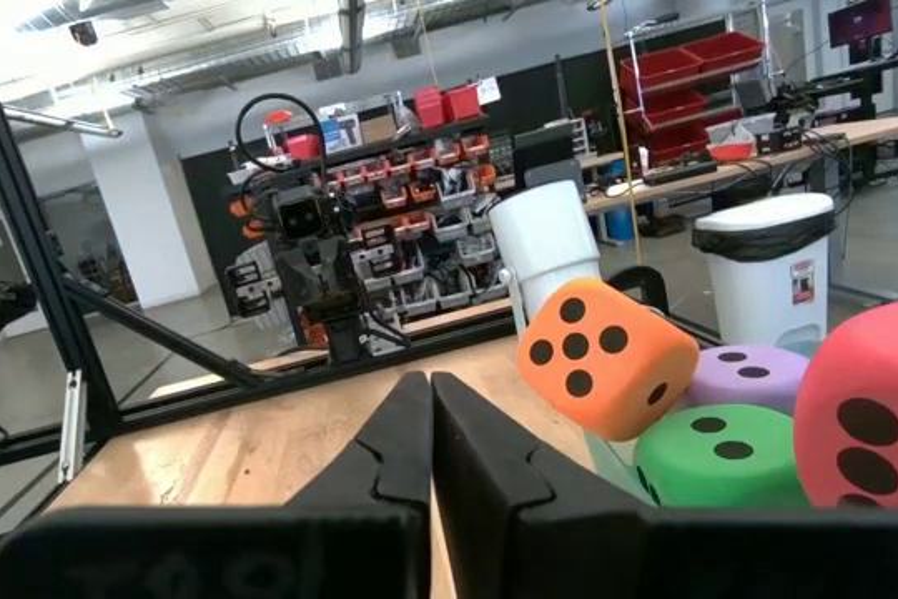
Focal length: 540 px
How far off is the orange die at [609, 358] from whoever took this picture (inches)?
12.0 in
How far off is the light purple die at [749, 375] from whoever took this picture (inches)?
13.0 in
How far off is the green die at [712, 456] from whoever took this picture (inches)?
10.5 in
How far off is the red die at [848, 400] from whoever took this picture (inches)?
7.1 in
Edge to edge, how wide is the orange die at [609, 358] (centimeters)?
9.8 cm
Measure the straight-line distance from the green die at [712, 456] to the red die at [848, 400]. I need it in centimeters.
9.7 cm
